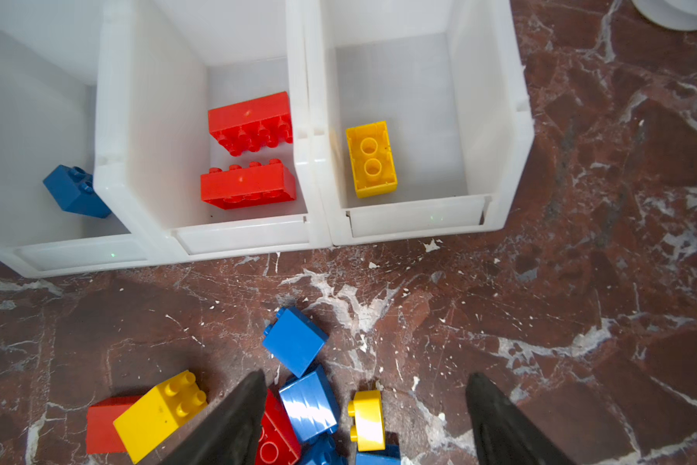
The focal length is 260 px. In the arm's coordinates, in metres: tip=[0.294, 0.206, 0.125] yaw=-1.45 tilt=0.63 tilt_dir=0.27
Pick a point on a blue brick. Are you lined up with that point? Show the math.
Blue brick: at (308, 400)
Where the gripper would land if lowered vertically: (376, 325)
Gap right in the picture: about -0.049 m
Gap up in the picture: about -0.046 m
Picture right, in the arm's axes = (cos(yaw), sin(yaw)) = (cos(-1.45), sin(-1.45)) = (0.121, -0.993)
Picture up, in the arm's axes = (-sin(yaw), cos(yaw)) = (0.993, 0.121)
Move = gap right * picture right + gap up * picture up = -0.049 * (0.121, -0.993) + (-0.046) * (0.993, 0.121) = (-0.052, 0.043) m
Goal = tip + move = (0.294, 0.206) + (-0.052, 0.043) = (0.242, 0.249) m
Distance to move = sqrt((-0.052)^2 + 0.043^2) = 0.067 m
Lined up (within 0.02 m)? 0.067 >= 0.02, so no
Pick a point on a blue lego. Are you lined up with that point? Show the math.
Blue lego: at (68, 183)
Where the gripper would land if lowered vertically: (376, 325)
Gap right in the picture: about -0.239 m
Gap up in the picture: about 0.107 m
Picture right, in the arm's axes = (cos(yaw), sin(yaw)) = (cos(-1.45), sin(-1.45)) = (0.121, -0.993)
Picture up, in the arm's axes = (-sin(yaw), cos(yaw)) = (0.993, 0.121)
Move = gap right * picture right + gap up * picture up = -0.239 * (0.121, -0.993) + 0.107 * (0.993, 0.121) = (0.077, 0.250) m
Goal = tip + move = (0.294, 0.206) + (0.077, 0.250) = (0.371, 0.456) m
Distance to move = sqrt(0.077^2 + 0.250^2) = 0.262 m
Lined up (within 0.02 m)? 0.262 >= 0.02, so no
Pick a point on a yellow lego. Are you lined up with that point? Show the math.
Yellow lego: at (174, 401)
Where the gripper would land if lowered vertically: (376, 325)
Gap right in the picture: about -0.146 m
Gap up in the picture: about -0.046 m
Picture right, in the arm's axes = (cos(yaw), sin(yaw)) = (cos(-1.45), sin(-1.45)) = (0.121, -0.993)
Picture up, in the arm's axes = (-sin(yaw), cos(yaw)) = (0.993, 0.121)
Move = gap right * picture right + gap up * picture up = -0.146 * (0.121, -0.993) + (-0.046) * (0.993, 0.121) = (-0.063, 0.139) m
Goal = tip + move = (0.294, 0.206) + (-0.063, 0.139) = (0.231, 0.345) m
Distance to move = sqrt((-0.063)^2 + 0.139^2) = 0.153 m
Lined up (within 0.02 m)? 0.153 >= 0.02, so no
